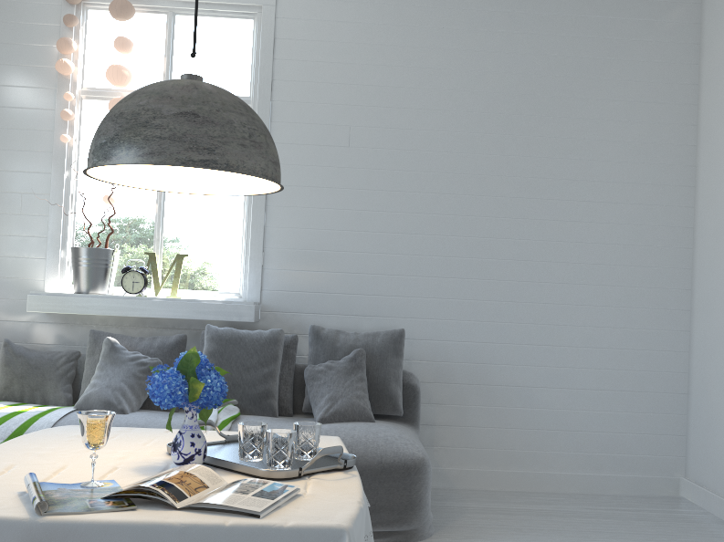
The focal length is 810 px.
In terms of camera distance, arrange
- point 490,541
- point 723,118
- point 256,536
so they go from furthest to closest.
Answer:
point 723,118 > point 490,541 > point 256,536

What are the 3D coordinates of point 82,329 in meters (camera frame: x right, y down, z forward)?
(-1.93, 0.41, 5.64)

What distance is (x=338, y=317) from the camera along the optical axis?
566 centimetres

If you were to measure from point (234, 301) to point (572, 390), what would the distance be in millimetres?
2438

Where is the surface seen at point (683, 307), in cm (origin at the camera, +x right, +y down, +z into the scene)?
(229, 26, 570)

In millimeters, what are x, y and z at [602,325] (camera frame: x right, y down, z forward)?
(1703, 385, 5687)

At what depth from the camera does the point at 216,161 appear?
2273 mm

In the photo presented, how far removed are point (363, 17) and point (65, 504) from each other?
179 inches

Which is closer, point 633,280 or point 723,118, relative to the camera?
point 723,118

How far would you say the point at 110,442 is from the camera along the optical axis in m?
2.83

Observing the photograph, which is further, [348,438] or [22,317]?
[22,317]

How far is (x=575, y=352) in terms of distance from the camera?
5.68 meters

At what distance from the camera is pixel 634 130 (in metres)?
5.75

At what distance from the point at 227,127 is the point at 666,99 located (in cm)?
438

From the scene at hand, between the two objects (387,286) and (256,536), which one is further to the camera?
(387,286)

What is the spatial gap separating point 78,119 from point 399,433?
10.4ft

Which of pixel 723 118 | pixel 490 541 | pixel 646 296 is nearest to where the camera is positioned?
pixel 490 541

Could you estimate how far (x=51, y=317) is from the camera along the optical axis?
222 inches

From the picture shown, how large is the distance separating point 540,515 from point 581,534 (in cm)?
42

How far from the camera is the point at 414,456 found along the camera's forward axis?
431 cm

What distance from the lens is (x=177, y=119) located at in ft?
7.44

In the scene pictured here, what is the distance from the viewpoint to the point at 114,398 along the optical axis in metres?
4.74

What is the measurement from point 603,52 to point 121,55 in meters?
3.43
